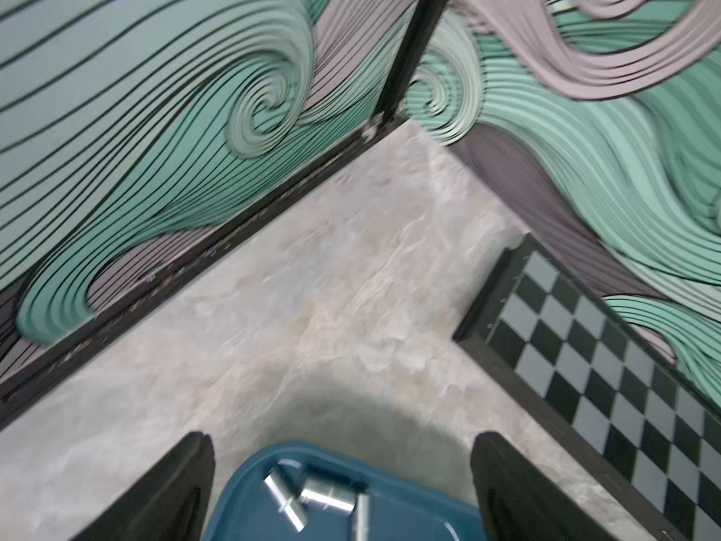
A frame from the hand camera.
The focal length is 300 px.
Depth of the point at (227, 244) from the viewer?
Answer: 325 mm.
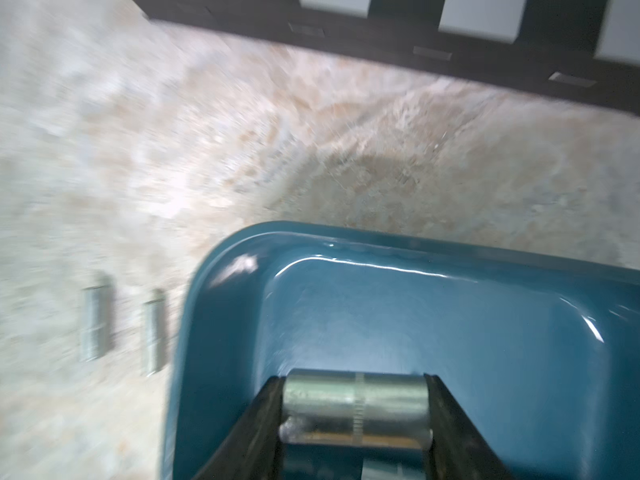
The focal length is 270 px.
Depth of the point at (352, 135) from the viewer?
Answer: 179 mm.
